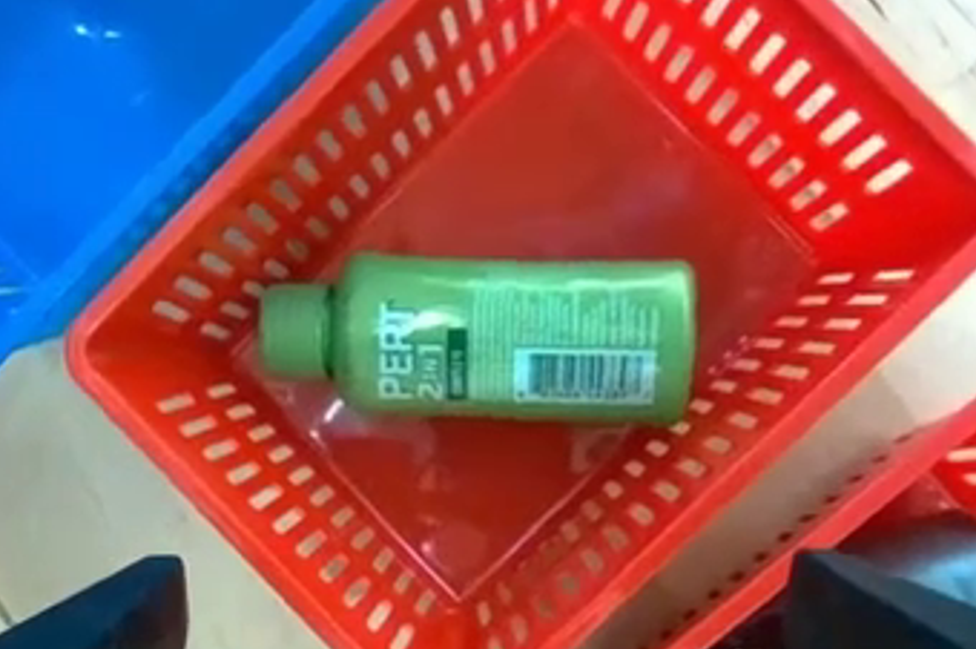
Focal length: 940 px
For the green bottle located at column 440, row 337, the width is 3.4 centimeters.
Along its longest axis, the green bottle located at column 440, row 337 measures 9.9 centimeters.
The red basket located at column 607, row 96 appears at a camera distance of 22.9 centimeters.
The distance from the camera to the green bottle located at column 440, row 337 is 20.9 centimeters.
